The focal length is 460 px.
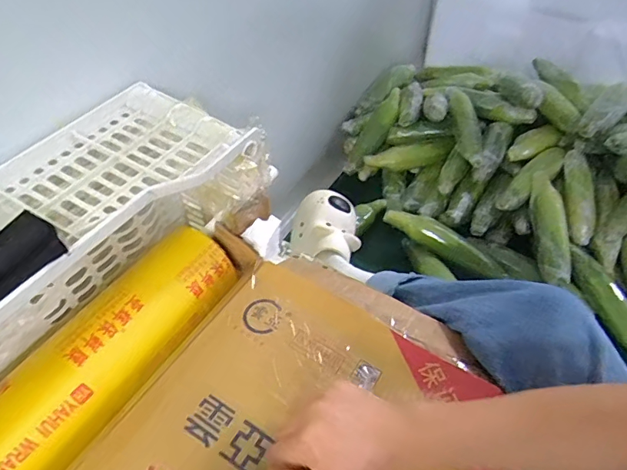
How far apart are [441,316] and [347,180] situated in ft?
1.994

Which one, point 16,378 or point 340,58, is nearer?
point 16,378

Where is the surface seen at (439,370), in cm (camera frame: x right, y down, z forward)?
(13.1, 14.1, 47.1)

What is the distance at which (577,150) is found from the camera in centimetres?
93.4

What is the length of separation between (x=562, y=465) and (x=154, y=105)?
51.4cm

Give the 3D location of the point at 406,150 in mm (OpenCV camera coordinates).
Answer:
(211, -193, 1044)

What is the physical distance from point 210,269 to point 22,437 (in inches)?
9.63

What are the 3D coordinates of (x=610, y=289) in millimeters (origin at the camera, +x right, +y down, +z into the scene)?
(549, 102, 833)

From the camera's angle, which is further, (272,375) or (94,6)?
(94,6)

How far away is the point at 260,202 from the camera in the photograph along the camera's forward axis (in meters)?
0.566

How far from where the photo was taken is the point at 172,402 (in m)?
0.441

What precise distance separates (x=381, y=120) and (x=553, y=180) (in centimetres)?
40.0

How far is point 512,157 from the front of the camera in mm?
983

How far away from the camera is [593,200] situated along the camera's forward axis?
84.5cm

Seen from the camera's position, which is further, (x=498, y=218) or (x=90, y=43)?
(x=90, y=43)

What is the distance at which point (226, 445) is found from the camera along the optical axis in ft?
1.372

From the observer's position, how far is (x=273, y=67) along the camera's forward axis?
178.9 centimetres

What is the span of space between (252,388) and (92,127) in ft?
1.065

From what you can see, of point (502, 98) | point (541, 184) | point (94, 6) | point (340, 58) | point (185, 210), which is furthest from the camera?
point (340, 58)

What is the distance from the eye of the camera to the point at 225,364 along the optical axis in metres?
0.470

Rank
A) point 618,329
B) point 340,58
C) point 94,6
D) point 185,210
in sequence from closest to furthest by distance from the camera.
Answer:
point 185,210 → point 618,329 → point 94,6 → point 340,58

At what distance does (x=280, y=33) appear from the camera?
1.658 metres

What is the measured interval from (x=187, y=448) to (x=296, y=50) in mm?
1574
